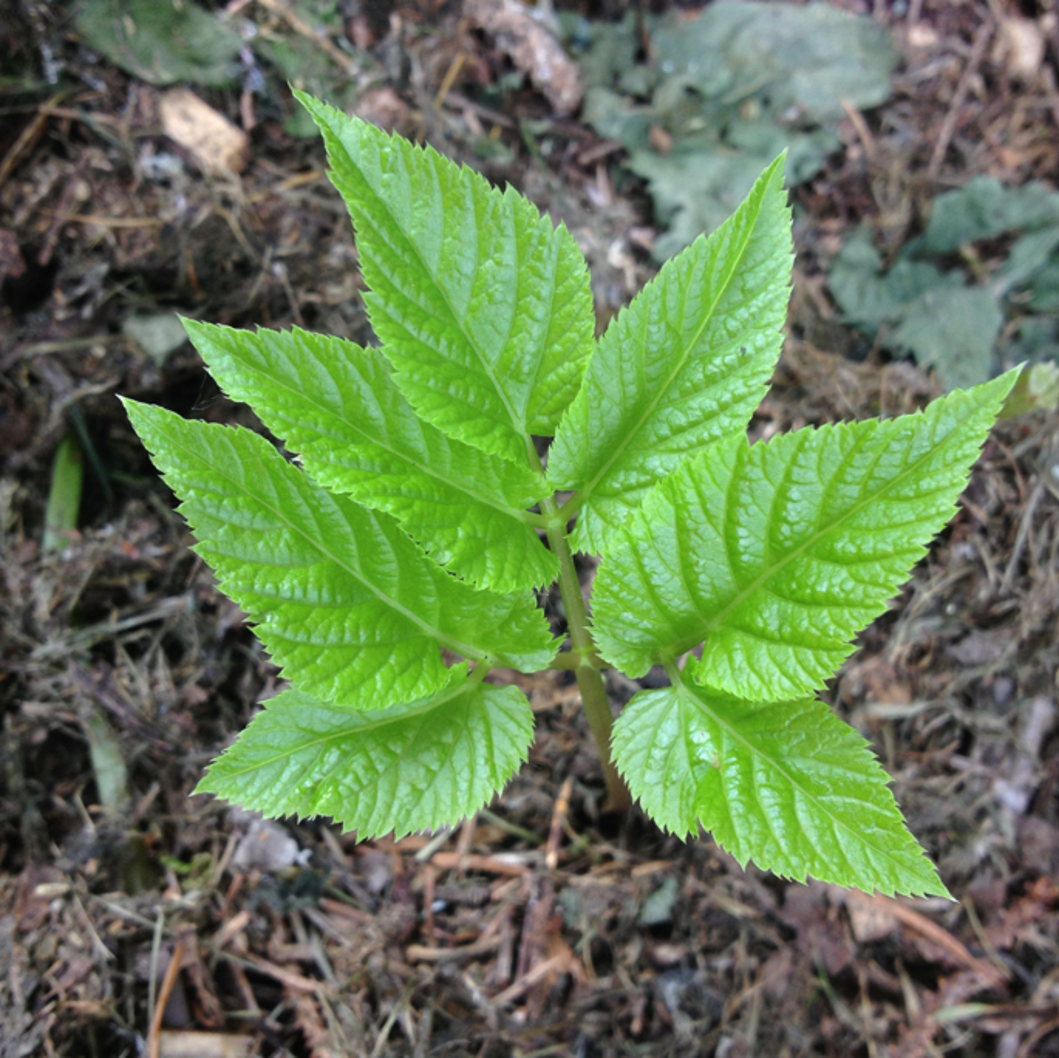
Question: Quick one: depth of the bright green leaf @ column 331, row 574?
Answer: 18.6 cm.

Question: How far from the camera would you say the green plant @ column 487, row 506 is?
Answer: 19.5 cm.

Question: whether point column 401, row 754 is farther from the viewer than point column 48, row 774
Answer: No.

Question: Could you work out the distance between the bright green leaf @ column 331, row 574 and the green plant @ column 487, row 506?
Answer: 3.0 cm.

Question: What's the depth to point column 770, row 661?
Answer: 17.6 cm.

